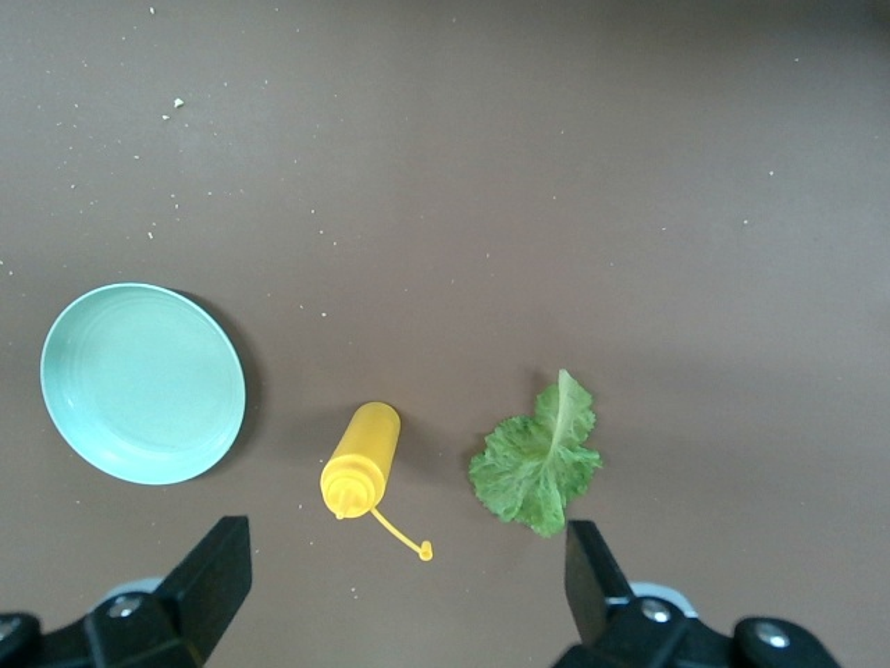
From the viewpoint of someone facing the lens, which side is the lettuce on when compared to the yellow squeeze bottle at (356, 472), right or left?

Left

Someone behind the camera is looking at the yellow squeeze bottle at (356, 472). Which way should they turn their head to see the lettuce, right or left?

Right

